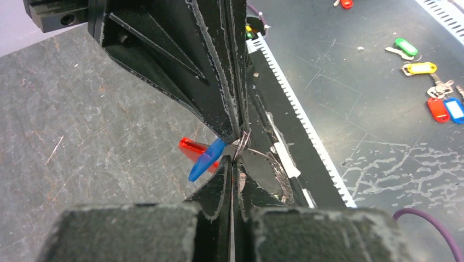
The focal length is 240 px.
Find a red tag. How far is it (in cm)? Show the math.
Pixel: (435, 103)
Endpoints: (433, 98), (444, 122)
Size in the image = √((444 - 433)² + (122 - 98)²) = 26 px
Physical size ≈ 4.7 cm
Depth = focal length × physical size / size in the image = 240 × 4.7 / 26 = 43.4 cm
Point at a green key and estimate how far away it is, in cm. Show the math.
Pixel: (408, 48)
Endpoints: (396, 39), (416, 54)
Size in the image = √((416 - 396)² + (54 - 39)²) = 25 px
Physical size ≈ 4.9 cm
Depth = focal length × physical size / size in the image = 240 × 4.9 / 25 = 47.0 cm
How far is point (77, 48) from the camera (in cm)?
63.3
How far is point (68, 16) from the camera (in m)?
0.098
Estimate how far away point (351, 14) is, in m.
0.526
